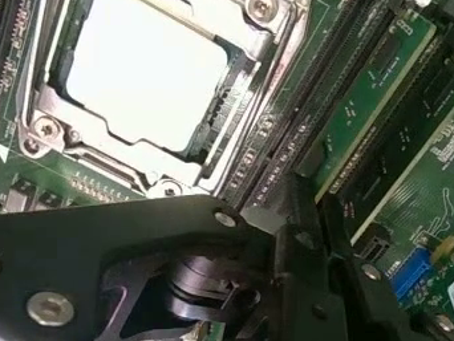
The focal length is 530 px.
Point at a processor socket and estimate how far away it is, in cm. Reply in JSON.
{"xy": [170, 41], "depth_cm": 15.7}
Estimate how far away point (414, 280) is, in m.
0.188
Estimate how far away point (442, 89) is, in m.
0.144
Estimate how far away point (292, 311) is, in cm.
9.4
